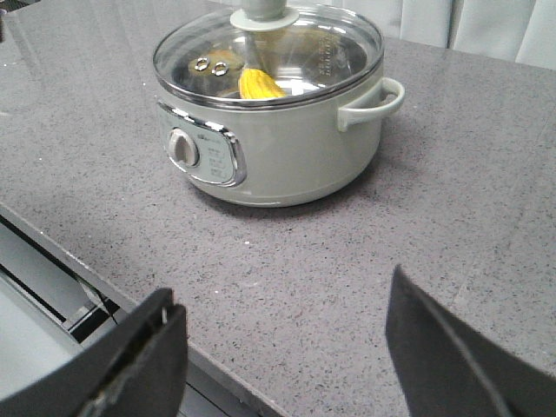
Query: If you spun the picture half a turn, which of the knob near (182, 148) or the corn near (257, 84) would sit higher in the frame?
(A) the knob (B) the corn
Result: (A) the knob
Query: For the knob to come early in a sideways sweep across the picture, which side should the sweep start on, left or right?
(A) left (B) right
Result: (A) left
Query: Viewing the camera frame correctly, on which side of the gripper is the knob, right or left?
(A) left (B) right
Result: (A) left
